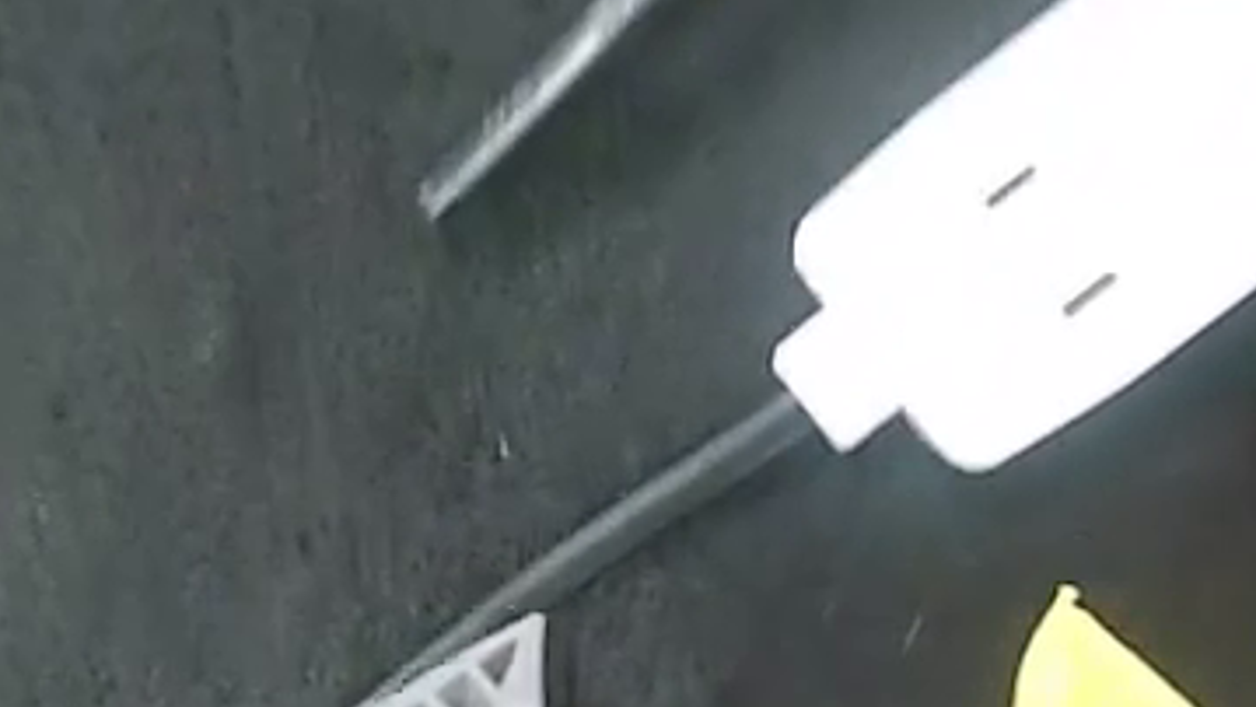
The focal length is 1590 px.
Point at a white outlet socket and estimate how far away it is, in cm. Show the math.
Position in the image: (1103, 229)
Endpoints: (1029, 26), (1238, 302)
Span in the image = √((1238 - 1029)² + (302 - 26)²) = 346 px
True span ≈ 3.0 cm
Distance from the camera = focal length × true span / span in the image = 1590 × 3.0 / 346 = 13.8 cm
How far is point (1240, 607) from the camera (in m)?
0.17
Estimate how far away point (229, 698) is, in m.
0.16
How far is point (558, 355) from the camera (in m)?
0.16
